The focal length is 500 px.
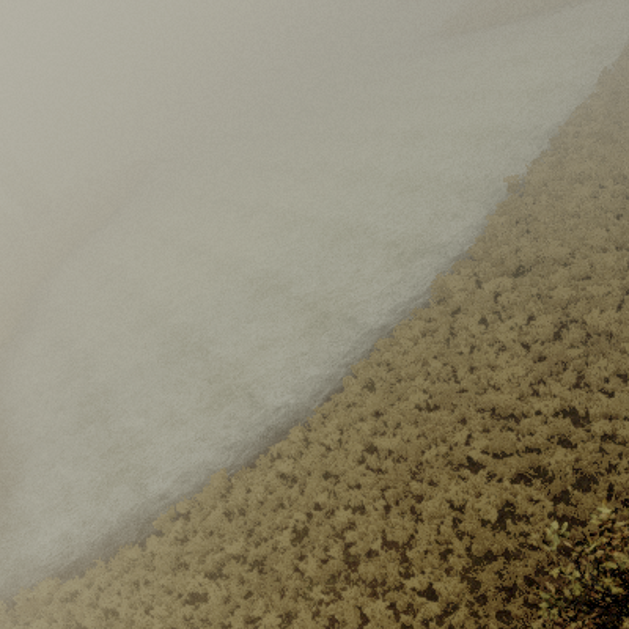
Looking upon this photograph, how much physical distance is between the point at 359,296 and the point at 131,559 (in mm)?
13494

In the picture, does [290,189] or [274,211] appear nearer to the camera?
[274,211]

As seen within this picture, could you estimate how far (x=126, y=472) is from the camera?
701 inches

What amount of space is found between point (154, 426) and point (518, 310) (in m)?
13.9

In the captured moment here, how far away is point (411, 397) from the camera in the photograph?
48.9ft

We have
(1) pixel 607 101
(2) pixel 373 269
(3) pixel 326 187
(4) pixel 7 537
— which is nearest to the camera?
(4) pixel 7 537

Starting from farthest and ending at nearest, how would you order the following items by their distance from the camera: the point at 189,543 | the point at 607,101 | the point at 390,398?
the point at 607,101 → the point at 390,398 → the point at 189,543

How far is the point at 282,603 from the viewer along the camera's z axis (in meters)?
11.1

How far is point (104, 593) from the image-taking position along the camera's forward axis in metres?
13.1

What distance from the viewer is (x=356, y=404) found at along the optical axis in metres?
15.9

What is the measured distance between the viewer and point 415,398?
14912mm

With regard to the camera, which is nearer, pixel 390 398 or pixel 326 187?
pixel 390 398

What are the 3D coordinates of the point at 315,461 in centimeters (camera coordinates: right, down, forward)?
(-1, 432, 1434)

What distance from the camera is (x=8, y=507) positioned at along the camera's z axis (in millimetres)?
18348

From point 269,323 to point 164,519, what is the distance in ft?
34.2

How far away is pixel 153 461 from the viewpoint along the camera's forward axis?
1778cm

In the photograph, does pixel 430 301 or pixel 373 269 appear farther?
pixel 373 269

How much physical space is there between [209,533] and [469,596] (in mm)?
7317
